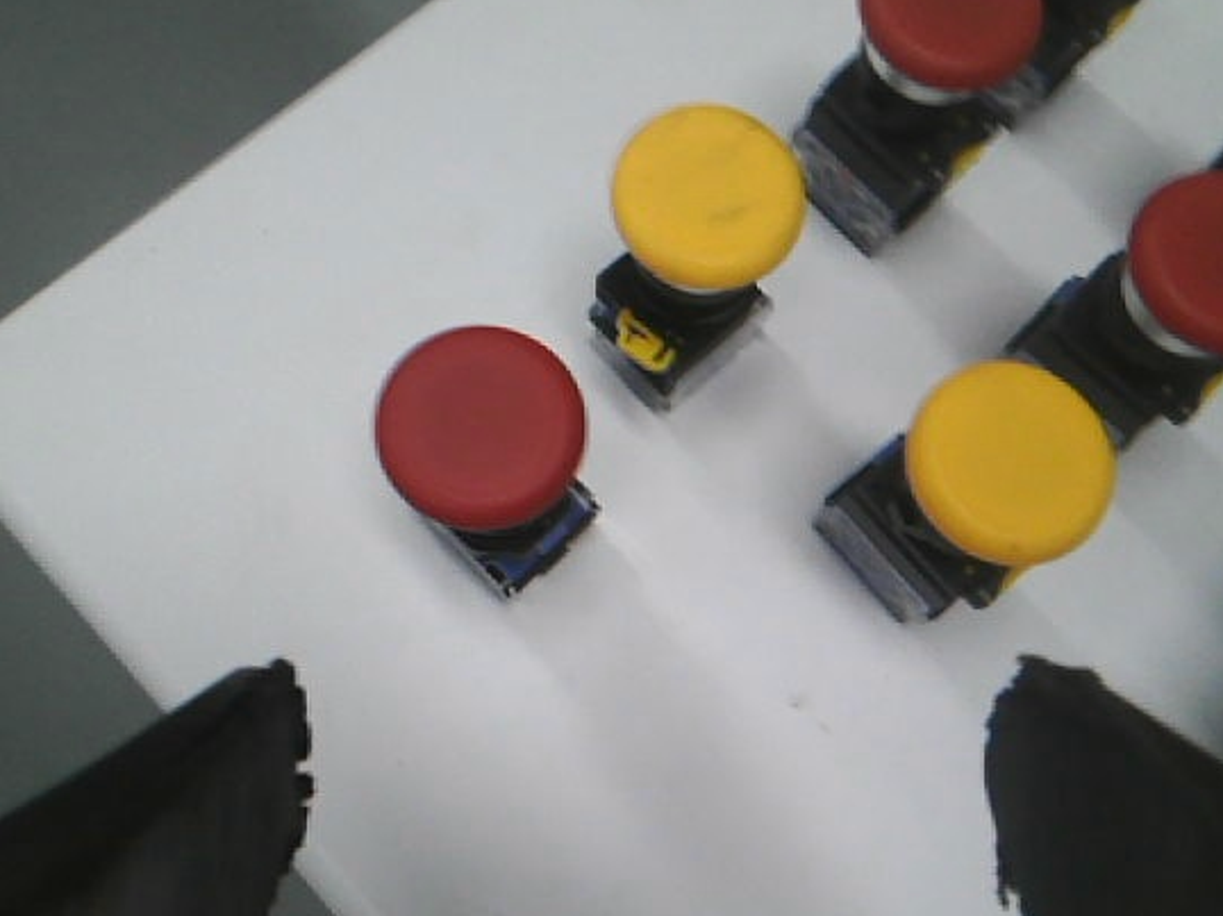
the yellow button seen at [705, 182] width estimate	37mm.
